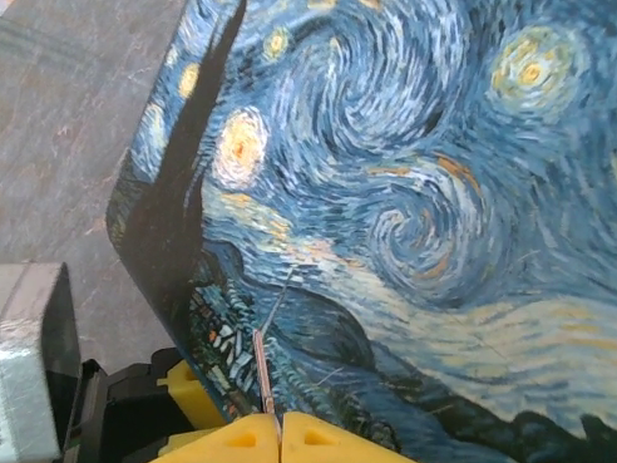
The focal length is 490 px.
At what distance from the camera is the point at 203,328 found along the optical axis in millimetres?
134

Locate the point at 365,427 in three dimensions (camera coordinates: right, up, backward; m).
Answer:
(0.012, -0.040, -0.098)

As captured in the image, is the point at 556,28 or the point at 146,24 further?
the point at 146,24

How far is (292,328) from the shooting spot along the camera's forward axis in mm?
113

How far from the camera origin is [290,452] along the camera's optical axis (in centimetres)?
7.3

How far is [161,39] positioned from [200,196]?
0.231 meters

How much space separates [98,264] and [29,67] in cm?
30.3

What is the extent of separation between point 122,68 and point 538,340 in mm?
359

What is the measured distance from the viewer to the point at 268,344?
0.386ft

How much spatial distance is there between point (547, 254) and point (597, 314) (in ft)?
0.038

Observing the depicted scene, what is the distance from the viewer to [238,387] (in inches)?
4.85

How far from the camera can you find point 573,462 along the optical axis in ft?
0.246

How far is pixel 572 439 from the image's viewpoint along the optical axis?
75mm

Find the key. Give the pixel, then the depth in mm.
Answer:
(265,379), 117 mm

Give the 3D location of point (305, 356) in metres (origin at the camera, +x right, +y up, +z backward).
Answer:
(-0.001, -0.029, -0.110)

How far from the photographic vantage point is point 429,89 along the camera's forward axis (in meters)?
0.096

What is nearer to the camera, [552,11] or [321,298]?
[552,11]

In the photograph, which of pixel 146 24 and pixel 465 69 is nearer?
pixel 465 69
